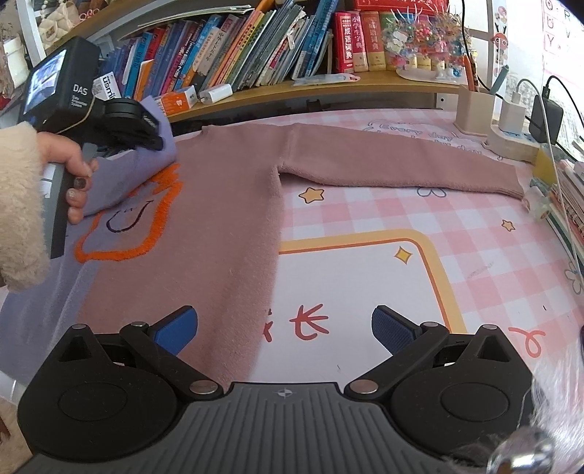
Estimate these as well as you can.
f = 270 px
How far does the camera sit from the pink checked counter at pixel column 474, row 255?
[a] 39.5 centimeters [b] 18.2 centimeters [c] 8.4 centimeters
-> b
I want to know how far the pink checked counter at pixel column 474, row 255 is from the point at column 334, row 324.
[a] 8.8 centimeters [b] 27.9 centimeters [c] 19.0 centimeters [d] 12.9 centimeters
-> d
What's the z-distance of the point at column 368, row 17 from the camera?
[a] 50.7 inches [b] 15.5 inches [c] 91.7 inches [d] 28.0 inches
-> b
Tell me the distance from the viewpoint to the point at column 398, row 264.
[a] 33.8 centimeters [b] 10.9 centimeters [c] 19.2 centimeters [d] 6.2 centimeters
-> c
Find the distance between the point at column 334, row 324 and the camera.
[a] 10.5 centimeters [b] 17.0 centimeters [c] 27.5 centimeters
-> b
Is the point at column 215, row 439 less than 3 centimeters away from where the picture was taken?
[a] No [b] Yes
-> a
